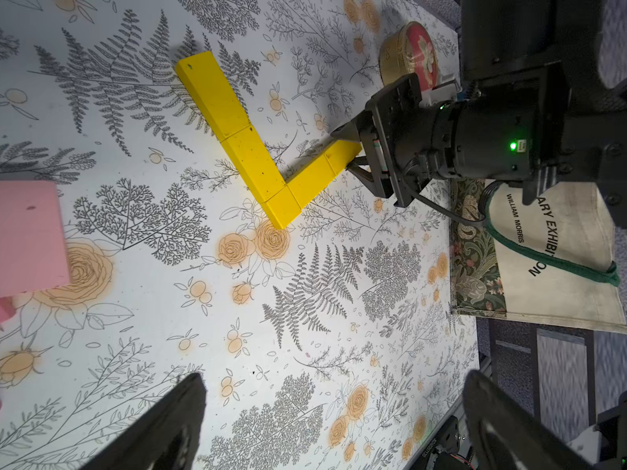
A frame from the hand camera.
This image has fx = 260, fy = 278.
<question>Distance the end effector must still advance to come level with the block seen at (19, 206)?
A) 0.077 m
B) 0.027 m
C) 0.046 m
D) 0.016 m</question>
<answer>A</answer>
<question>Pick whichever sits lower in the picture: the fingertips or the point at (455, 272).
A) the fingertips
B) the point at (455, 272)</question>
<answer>A</answer>
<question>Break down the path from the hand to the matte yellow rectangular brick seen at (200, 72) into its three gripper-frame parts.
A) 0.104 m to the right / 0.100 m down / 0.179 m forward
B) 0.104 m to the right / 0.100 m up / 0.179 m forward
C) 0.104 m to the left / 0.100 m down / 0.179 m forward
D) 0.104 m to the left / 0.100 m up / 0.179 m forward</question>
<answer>D</answer>
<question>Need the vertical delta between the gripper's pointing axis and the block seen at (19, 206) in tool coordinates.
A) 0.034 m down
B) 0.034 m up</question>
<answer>B</answer>
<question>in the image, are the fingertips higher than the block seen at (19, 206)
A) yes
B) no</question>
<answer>B</answer>
